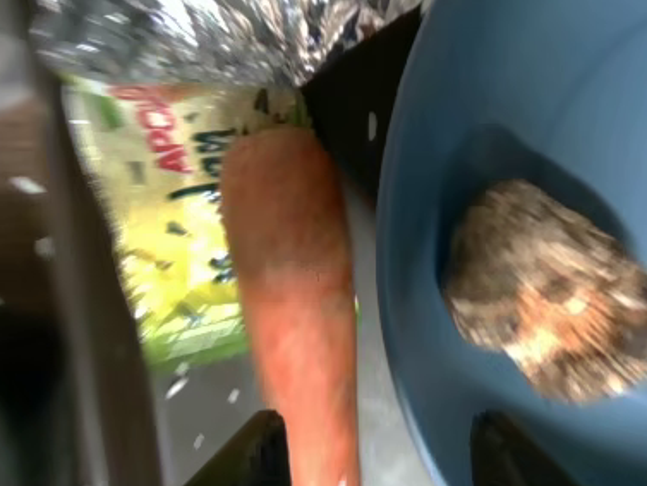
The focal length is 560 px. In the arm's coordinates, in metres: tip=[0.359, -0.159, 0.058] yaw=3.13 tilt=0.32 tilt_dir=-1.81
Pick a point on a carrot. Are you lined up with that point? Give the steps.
Carrot: at (285, 225)
Spot straight below the gripper: (363, 354)
Error right in the image ≈ -0.017 m
Error up in the image ≈ 0.033 m
Image right, in the arm's axes = (cos(yaw), sin(yaw)) = (cos(3.13), sin(3.13)) = (-1.000, 0.012)
Image up, in the arm's axes = (-sin(yaw), cos(yaw)) = (-0.012, -1.000)
Move = error right * image right + error up * image up = -0.017 * (-1.000, 0.012) + 0.033 * (-0.012, -1.000) = (0.017, -0.033) m
Goal = tip + move = (0.359, -0.159) + (0.017, -0.033) = (0.376, -0.192) m
Distance to move = sqrt(0.017^2 + (-0.033)^2) = 0.037 m
Lined up (within 0.02 m)? 0.037 >= 0.02, so no
